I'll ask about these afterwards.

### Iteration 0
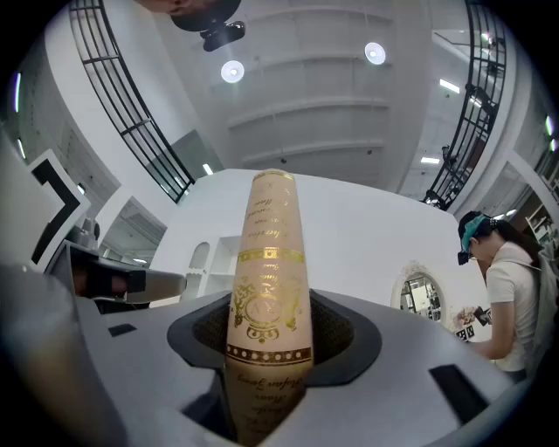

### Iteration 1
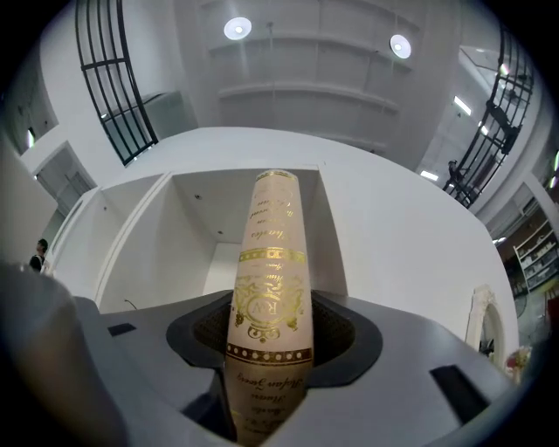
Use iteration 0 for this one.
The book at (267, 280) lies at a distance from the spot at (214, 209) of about 185 centimeters.
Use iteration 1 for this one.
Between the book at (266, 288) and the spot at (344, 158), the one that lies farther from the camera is the spot at (344, 158).
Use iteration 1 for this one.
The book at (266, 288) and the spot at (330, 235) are 10 centimeters apart.
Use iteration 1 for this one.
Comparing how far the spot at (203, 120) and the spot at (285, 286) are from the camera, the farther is the spot at (203, 120).
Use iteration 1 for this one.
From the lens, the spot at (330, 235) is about 14 centimeters away.
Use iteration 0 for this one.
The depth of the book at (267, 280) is 8 centimeters.
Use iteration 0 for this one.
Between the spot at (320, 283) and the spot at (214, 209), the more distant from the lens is the spot at (214, 209).
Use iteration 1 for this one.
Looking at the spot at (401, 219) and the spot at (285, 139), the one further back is the spot at (285, 139).
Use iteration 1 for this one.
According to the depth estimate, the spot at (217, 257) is 36 centimeters from the camera.
